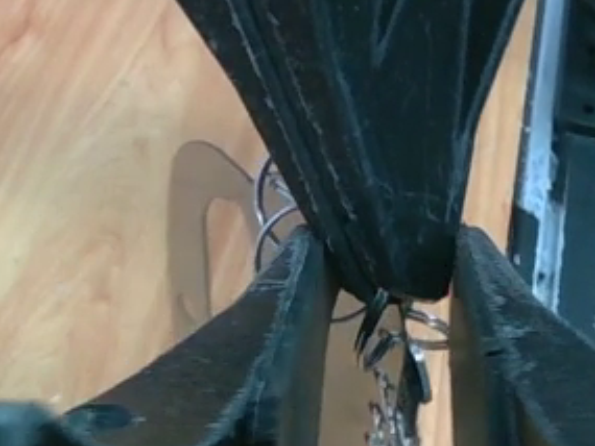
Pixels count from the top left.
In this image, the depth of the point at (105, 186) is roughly 16.0 inches.
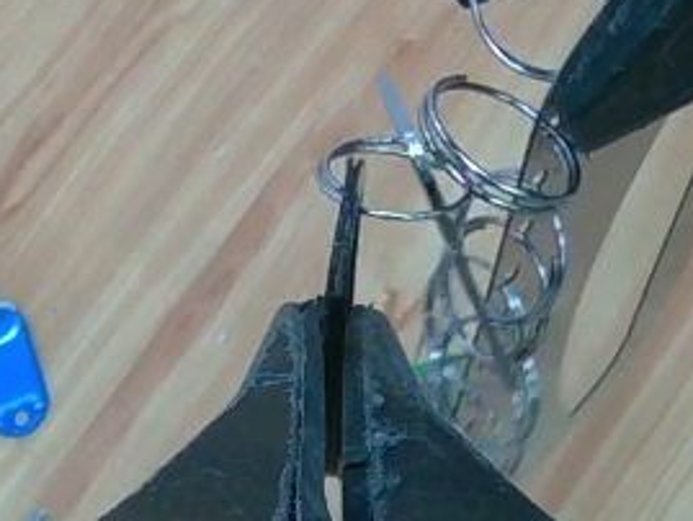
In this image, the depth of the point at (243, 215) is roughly 16.1 inches.
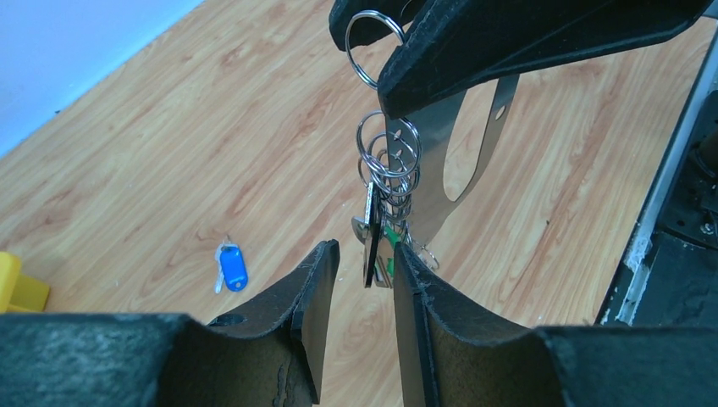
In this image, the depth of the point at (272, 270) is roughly 14.5 inches.
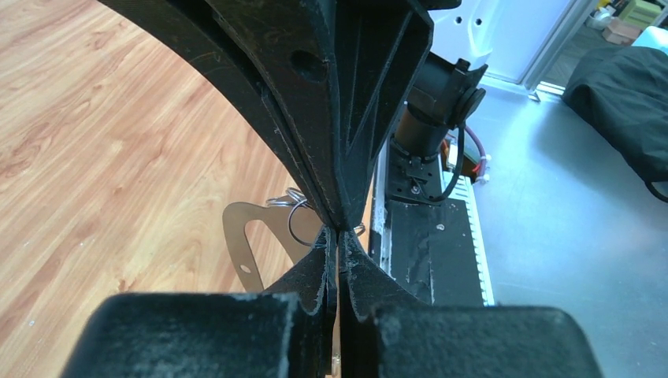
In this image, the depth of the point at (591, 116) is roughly 22.8 inches.
